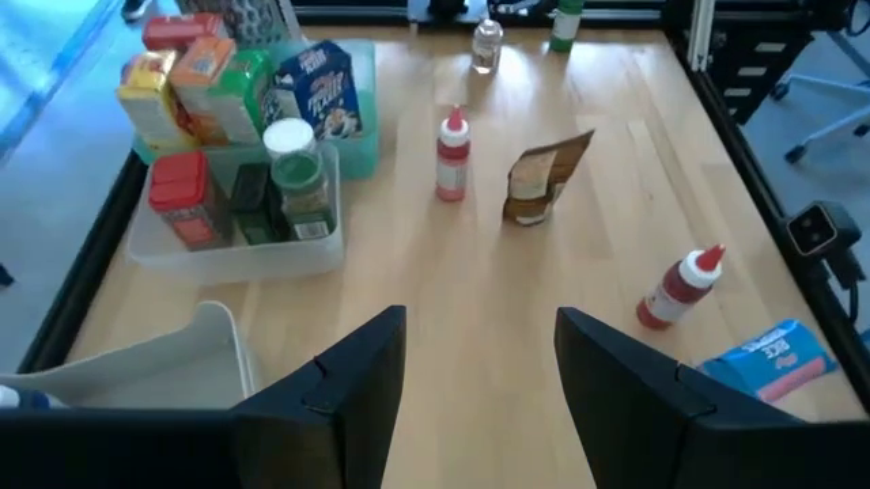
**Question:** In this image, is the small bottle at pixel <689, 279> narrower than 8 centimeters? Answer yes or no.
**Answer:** Yes.

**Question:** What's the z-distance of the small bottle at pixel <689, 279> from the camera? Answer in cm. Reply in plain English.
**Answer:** In this image, the depth of the small bottle at pixel <689, 279> is roughly 35.3 centimeters.

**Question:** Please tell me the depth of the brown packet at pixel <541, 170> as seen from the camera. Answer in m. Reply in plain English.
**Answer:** The brown packet at pixel <541, 170> has a depth from the camera of 0.423 meters.

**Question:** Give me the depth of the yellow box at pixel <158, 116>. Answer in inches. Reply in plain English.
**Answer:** The yellow box at pixel <158, 116> is at a depth of 16.6 inches.

